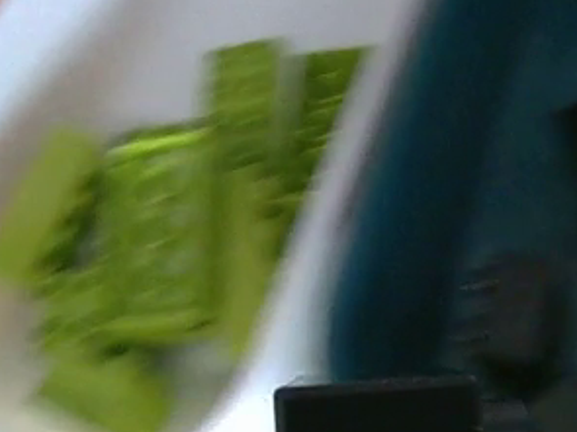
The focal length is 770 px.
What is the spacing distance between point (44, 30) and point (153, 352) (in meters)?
0.138

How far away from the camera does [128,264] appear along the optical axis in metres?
0.259

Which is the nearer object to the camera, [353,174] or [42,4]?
[353,174]

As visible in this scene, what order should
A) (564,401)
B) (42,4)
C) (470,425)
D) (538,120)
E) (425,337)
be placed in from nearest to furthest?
(470,425) < (564,401) < (425,337) < (538,120) < (42,4)

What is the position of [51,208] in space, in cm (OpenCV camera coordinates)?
(-8.5, -0.3, 29.4)

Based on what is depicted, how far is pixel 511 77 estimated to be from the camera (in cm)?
27.6

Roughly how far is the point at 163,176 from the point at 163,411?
7.9cm

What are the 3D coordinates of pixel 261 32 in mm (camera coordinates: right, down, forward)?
(-11, -79, 335)

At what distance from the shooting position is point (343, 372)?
7.55 inches

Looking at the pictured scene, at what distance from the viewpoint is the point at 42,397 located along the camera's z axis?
25.9 centimetres

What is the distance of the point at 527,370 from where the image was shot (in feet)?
0.679

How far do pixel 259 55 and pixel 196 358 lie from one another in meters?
0.122

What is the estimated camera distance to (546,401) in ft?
0.644

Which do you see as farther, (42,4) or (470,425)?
(42,4)

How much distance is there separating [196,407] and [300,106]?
113 mm

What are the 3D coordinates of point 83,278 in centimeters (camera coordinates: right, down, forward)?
(-7.0, 2.2, 27.8)

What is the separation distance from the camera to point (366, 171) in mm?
214

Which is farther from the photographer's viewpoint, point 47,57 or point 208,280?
point 47,57

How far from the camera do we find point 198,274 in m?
0.244

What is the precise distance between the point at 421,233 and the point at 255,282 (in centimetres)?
5.5

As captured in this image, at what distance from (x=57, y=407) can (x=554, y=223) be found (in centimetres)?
17.1

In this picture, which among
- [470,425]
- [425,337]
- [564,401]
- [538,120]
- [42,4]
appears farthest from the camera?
[42,4]

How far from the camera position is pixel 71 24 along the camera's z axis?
0.330m
